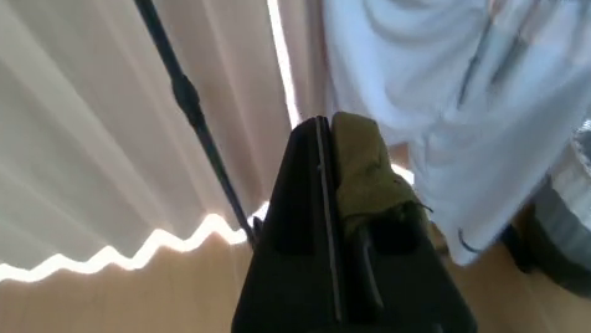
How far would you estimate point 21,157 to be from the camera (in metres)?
0.938

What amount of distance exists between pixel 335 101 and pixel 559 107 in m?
0.456

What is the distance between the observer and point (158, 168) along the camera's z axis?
1.068 m

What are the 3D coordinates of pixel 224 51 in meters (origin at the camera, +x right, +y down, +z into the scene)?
(-0.148, -0.238, 0.832)

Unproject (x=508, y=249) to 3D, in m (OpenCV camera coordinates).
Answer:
(0.637, 0.247, 1.212)

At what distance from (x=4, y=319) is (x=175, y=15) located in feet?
4.212

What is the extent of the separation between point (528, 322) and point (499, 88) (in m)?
0.838

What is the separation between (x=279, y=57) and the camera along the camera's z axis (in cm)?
80.7

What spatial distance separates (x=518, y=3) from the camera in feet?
1.597

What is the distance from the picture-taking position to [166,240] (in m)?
1.440

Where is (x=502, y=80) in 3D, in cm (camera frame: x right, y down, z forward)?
(29.7, -12.4, 57.3)

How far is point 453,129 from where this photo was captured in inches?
27.42

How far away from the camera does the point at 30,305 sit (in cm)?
139.6

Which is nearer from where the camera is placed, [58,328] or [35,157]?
[35,157]

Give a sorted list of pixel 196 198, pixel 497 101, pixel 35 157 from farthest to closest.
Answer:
pixel 196 198 → pixel 35 157 → pixel 497 101

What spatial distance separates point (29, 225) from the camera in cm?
118.3

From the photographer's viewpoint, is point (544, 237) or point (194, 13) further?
point (544, 237)

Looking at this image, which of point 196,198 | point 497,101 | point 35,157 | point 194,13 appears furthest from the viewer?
point 196,198

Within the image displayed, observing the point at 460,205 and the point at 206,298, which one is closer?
the point at 460,205

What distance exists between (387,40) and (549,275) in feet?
2.937

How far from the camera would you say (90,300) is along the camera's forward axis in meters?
1.379

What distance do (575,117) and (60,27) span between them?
81.1cm

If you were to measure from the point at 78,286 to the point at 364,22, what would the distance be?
4.272 ft
